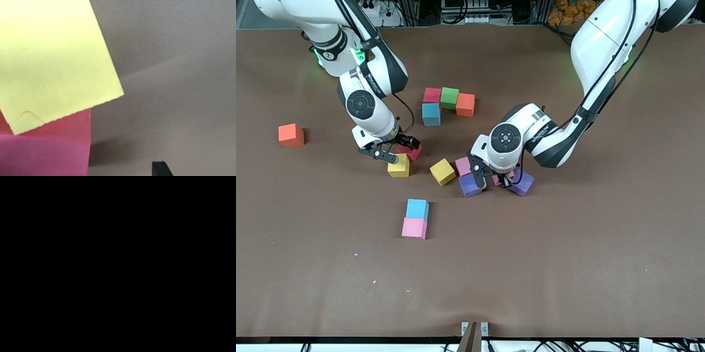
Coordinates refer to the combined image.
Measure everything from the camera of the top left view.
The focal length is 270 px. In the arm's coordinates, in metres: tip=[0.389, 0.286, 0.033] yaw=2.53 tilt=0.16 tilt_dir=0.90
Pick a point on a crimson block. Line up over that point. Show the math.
Crimson block: at (34, 174)
Where the gripper would land: (73, 165)
Error right in the image ≈ -0.019 m
Error up in the image ≈ 0.008 m (measured parallel to the ground, though from here the point appears below the landing spot)
Image right, in the arm's axes = (cos(yaw), sin(yaw)) = (cos(2.53), sin(2.53)) = (-0.819, 0.574)
Image up, in the arm's axes = (-sin(yaw), cos(yaw)) = (-0.574, -0.819)
Move = error right × image right + error up × image up = -0.019 × (-0.819, 0.574) + 0.008 × (-0.574, -0.819) = (0.011, -0.017) m
New position = tip + move = (0.389, 0.286) + (0.011, -0.017) = (0.400, 0.269) m
Distance to move = √(0.011² + (-0.017)²) = 0.02025 m
Lined up before the move (within 0.02 m)? 0.02025 ≥ 0.02, so no
